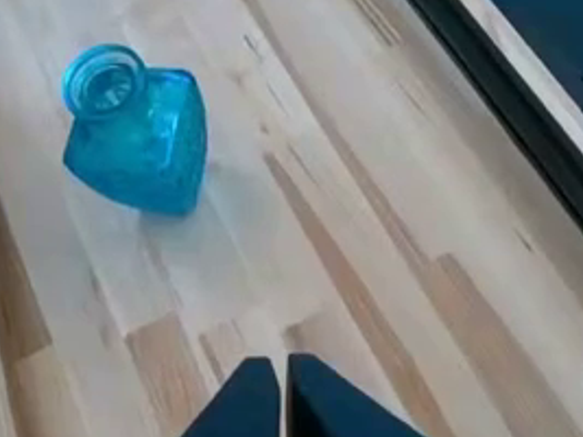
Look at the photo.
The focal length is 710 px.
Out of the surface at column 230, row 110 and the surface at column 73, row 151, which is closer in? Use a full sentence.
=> Between the surface at column 73, row 151 and the surface at column 230, row 110, the nearer to the camera turns out to be the surface at column 73, row 151.
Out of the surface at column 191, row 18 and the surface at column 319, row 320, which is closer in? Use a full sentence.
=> Between the surface at column 319, row 320 and the surface at column 191, row 18, the nearer to the camera turns out to be the surface at column 319, row 320.
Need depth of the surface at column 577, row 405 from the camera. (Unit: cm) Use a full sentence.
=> The camera sees the surface at column 577, row 405 at a depth of 40.2 centimeters.
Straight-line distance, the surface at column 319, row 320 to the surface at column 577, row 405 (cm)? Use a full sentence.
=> Measured point to point, the surface at column 319, row 320 and the surface at column 577, row 405 are 14.9 centimeters apart.
